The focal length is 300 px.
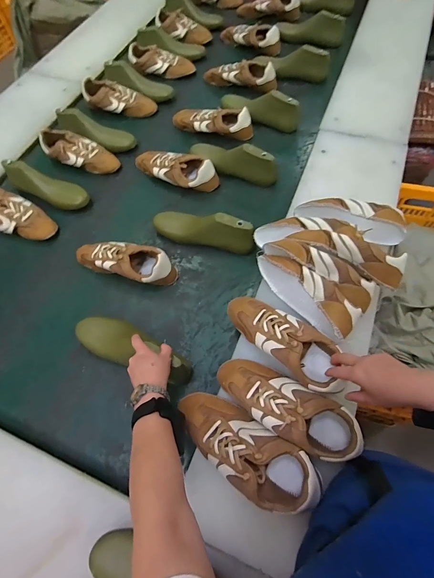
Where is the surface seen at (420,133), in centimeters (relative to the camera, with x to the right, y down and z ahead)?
(71.8, -55.0, 107.3)

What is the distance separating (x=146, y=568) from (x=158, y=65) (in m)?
1.368

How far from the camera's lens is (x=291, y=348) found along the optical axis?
525 mm

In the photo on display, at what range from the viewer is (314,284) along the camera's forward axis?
1.888ft

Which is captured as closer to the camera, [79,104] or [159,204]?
[159,204]

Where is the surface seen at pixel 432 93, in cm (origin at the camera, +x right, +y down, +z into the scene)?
(85.4, -77.6, 120.2)

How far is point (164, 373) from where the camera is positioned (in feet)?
1.662

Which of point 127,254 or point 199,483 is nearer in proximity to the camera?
point 199,483

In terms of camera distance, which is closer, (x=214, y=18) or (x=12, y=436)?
(x=12, y=436)

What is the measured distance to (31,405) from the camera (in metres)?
0.630

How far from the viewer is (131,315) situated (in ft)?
2.339

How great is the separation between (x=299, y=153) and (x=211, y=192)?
300 millimetres

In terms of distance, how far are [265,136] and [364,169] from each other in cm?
34.5

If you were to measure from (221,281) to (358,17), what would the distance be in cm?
137.6

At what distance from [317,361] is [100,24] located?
152.6cm

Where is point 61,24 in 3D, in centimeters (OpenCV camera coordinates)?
(-77.8, -132.8, 152.3)

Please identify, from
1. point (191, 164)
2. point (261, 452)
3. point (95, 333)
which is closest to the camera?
point (261, 452)

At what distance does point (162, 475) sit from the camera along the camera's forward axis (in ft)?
1.137

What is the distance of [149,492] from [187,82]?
4.244 feet

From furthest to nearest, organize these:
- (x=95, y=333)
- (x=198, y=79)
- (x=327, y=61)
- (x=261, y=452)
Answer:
(x=198, y=79) → (x=327, y=61) → (x=95, y=333) → (x=261, y=452)

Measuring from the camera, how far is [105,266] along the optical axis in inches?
27.87

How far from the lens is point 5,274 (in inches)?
29.84

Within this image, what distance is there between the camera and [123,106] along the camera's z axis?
102.2 centimetres
